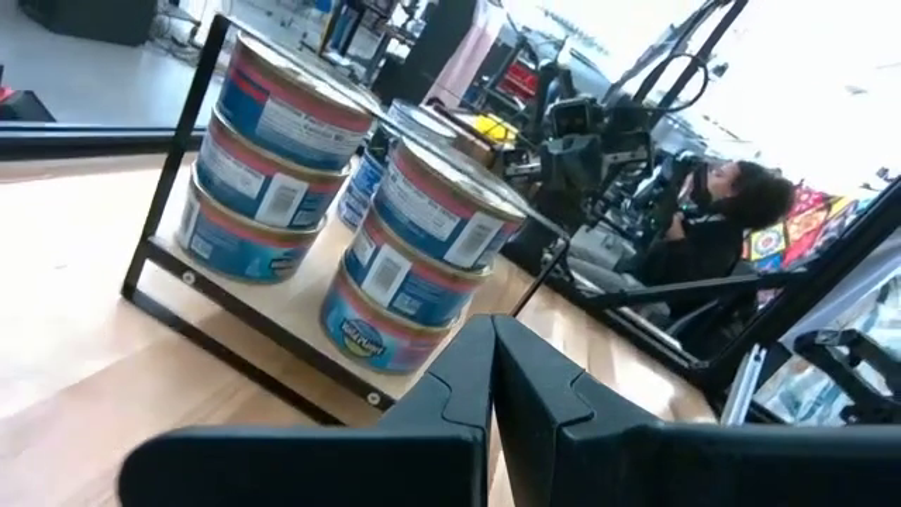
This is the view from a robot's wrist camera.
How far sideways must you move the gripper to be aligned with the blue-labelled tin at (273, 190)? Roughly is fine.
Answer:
11 cm left or so.
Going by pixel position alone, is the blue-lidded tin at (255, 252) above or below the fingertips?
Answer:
The blue-lidded tin at (255, 252) appears above the fingertips in the 2D image.
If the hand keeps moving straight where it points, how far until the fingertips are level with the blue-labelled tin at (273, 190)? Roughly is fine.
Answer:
14 cm ahead.
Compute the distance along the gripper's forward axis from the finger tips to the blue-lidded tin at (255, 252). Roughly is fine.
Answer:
About 14 cm along the axis.
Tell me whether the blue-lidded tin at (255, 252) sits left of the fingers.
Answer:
Yes
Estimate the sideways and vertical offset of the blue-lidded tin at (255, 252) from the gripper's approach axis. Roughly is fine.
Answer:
The gripper should go 12 cm left and 3 cm down.
